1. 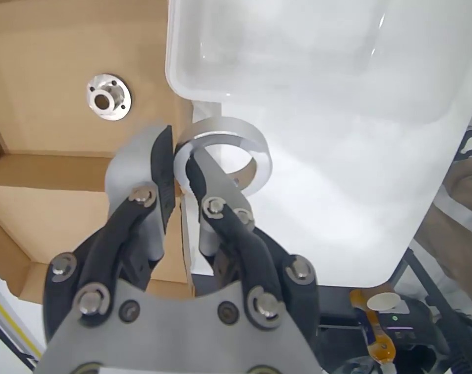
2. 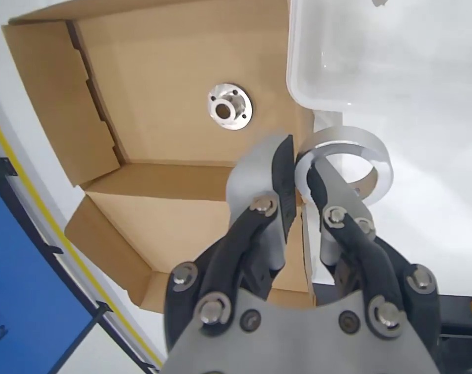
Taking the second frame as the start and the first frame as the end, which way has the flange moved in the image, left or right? left
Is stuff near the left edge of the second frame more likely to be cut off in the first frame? yes
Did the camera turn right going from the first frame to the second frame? no
